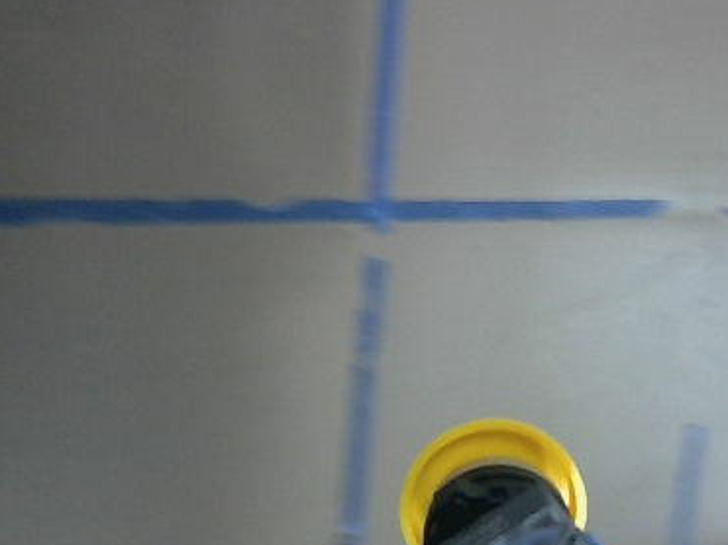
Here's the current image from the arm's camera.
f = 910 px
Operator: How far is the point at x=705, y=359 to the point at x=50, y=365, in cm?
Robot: Approximately 35 cm
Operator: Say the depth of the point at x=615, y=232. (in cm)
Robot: Approximately 46 cm
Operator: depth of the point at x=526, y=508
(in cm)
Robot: Approximately 15 cm
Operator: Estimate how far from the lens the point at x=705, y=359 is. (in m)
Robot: Approximately 0.51 m
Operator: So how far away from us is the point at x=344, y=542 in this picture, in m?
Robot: Approximately 0.42 m
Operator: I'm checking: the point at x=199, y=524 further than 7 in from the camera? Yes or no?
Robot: Yes
